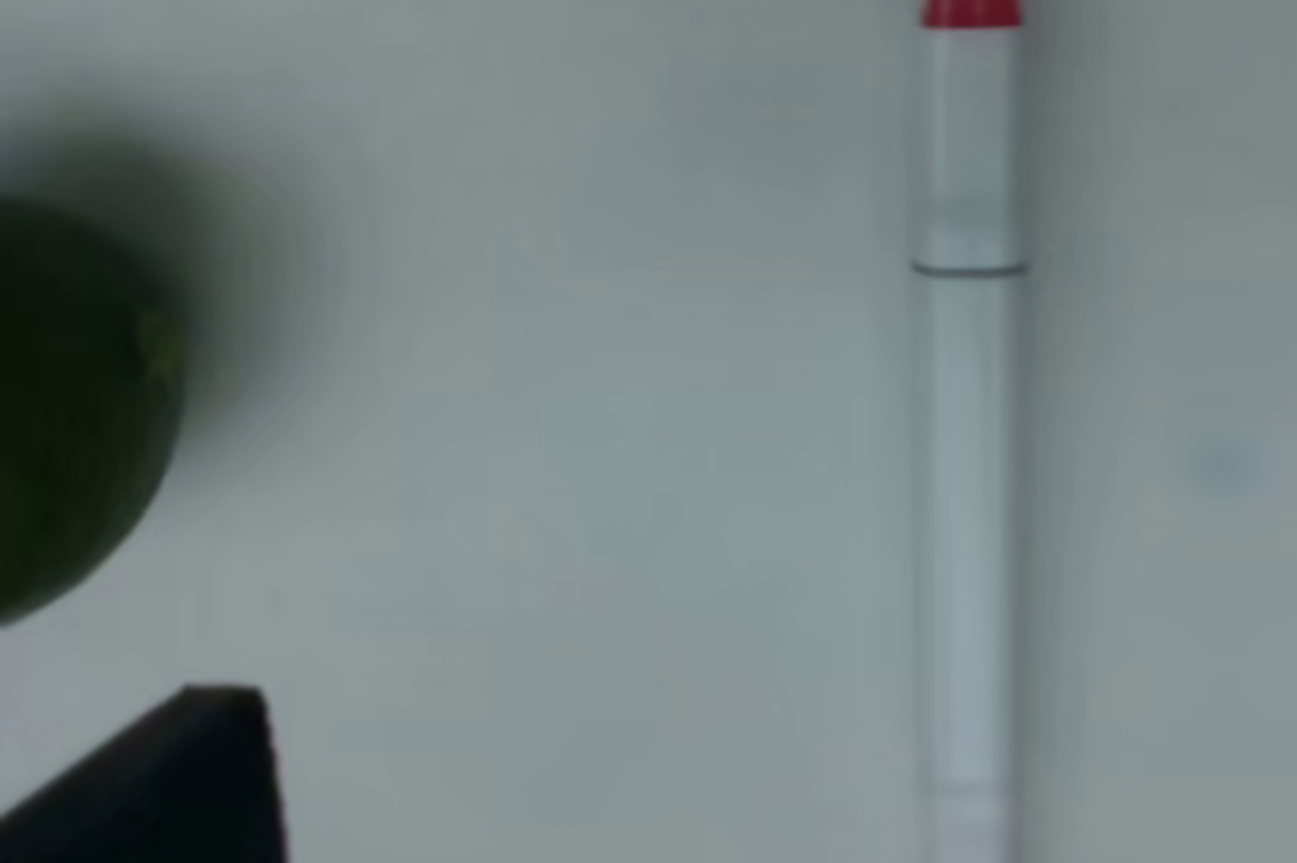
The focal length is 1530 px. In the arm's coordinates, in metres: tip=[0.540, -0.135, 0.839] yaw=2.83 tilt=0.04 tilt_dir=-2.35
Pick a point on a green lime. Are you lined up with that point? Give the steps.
Green lime: pixel (65, 404)
Where the gripper would land: (831, 316)
Offset right in the picture ≈ -0.094 m
Offset up in the picture ≈ 0.001 m
Picture right, in the arm's axes = (cos(yaw), sin(yaw)) = (cos(2.83), sin(2.83)) = (-0.952, 0.307)
Picture up, in the arm's axes = (-sin(yaw), cos(yaw)) = (-0.307, -0.952)
Move = offset right · picture right + offset up · picture up = -0.094 · (-0.952, 0.307) + 0.001 · (-0.307, -0.952) = (0.089, -0.030) m
New position = tip + move = (0.540, -0.135) + (0.089, -0.030) = (0.629, -0.165) m
Distance to move = √(0.089² + (-0.030)²) = 0.094 m
Lined up (within 0.02 m)? 0.094 ≥ 0.02, so no
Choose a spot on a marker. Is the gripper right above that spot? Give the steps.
Marker: pixel (971, 455)
Where the gripper would land: (831, 316)
Offset right in the picture ≈ 0.019 m
Offset up in the picture ≈ -0.017 m
Picture right, in the arm's axes = (cos(yaw), sin(yaw)) = (cos(2.83), sin(2.83)) = (-0.952, 0.307)
Picture up, in the arm's axes = (-sin(yaw), cos(yaw)) = (-0.307, -0.952)
Move = offset right · picture right + offset up · picture up = 0.019 · (-0.952, 0.307) + (-0.017) · (-0.307, -0.952) = (-0.013, 0.022) m
New position = tip + move = (0.540, -0.135) + (-0.013, 0.022) = (0.527, -0.113) m
Distance to move = √((-0.013)² + 0.022²) = 0.026 m
Lined up (within 0.02 m)? 0.026 ≥ 0.02, so no
